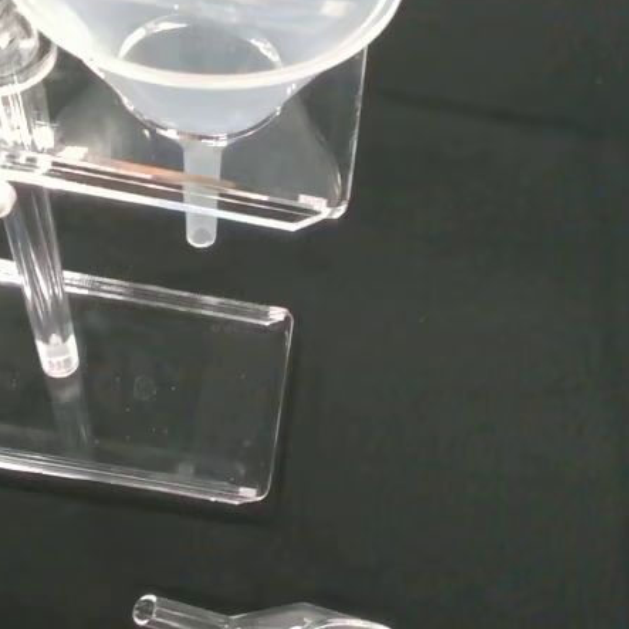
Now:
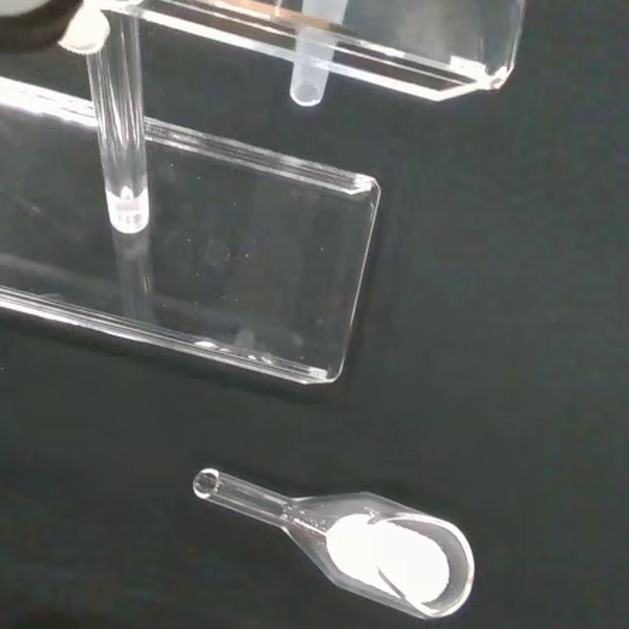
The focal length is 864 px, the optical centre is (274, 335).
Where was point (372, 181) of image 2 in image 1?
[285, 311]
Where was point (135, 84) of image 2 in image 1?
[51, 243]
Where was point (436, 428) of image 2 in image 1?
[364, 534]
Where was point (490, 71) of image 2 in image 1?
[329, 203]
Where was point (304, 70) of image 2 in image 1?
[195, 218]
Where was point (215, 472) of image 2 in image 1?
[153, 597]
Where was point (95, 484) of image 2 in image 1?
[37, 623]
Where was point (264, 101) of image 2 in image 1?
[181, 249]
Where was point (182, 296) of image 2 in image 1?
[114, 431]
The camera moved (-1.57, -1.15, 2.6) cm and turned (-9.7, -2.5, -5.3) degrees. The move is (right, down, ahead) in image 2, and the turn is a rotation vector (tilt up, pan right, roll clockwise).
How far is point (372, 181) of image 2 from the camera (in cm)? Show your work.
In image 1: (285, 311)
Lens distortion: small
Corrected for the turn = (285, 311) rotated by (9.7, 2.5, 5.3) degrees = (332, 165)
Shift in x = 332 - 372 = -40 px
Pixels from centre = 332 - 274 = 58 px
Depth = (focal length * move right - pixels from centre * move ahead) / shift = (864 * (-1.57) - 58 * 2.6) / (-40) = (-1356.48 - 150.8) / (-40) = -1507.28 / (-40) = 37.7 cm
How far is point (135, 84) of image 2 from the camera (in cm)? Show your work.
In image 1: (51, 243)
Lens distortion: small
Corrected for the turn = (51, 243) rotated by (9.7, 2.5, 5.3) degrees = (100, 73)
Shift in x = 100 - 135 = -35 px
Pixels from centre = 100 - 274 = -174 px
Depth = (focal length * move right - pixels from centre * move ahead) / shift = (864 * (-1.57) - (-174) * 2.6) / (-35) = (-1356.48 - (-452.4)) / (-35) = -904.08 / (-35) = 25.8 cm
